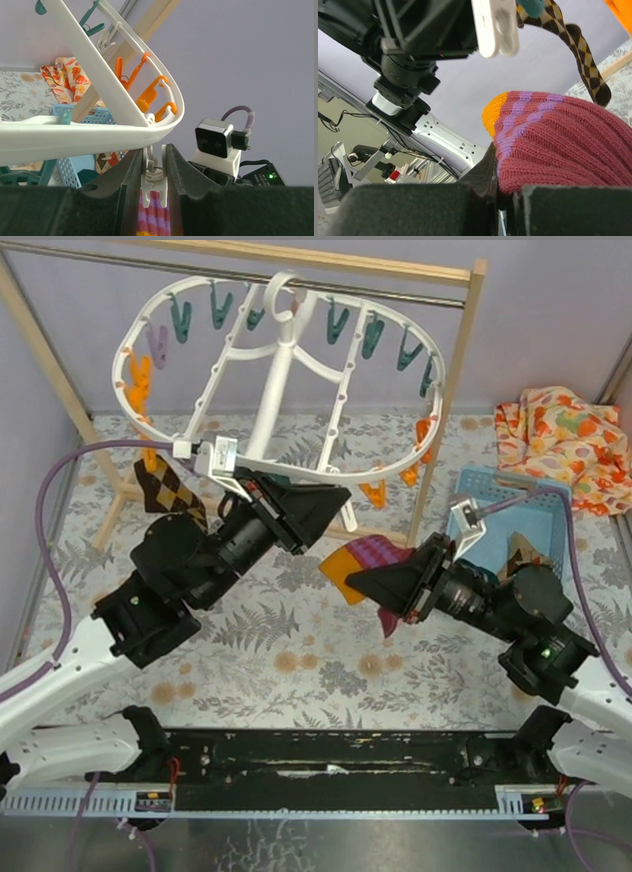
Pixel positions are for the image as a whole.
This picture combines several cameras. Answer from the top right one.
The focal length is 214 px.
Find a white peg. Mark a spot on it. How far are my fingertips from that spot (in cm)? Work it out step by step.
Where the fingertips would meet: pixel (503, 147), depth ≈ 14.9 cm
White peg: pixel (495, 24), depth ≈ 10.8 cm
Ahead = object depth - fingertip depth = 10.8 - 14.9 = -4.1 cm
Right of the fingertips ≈ -0.4 cm
Down from the fingertips ≈ -6.7 cm
Total distance = sqrt(ahead^2 + right^2 + down^2) = sqrt((-4.1)^2 + (-0.4)^2 + (-6.7)^2) = 7.9 cm
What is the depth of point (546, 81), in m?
0.80
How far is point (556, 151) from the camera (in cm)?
8.8
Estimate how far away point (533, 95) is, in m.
0.12
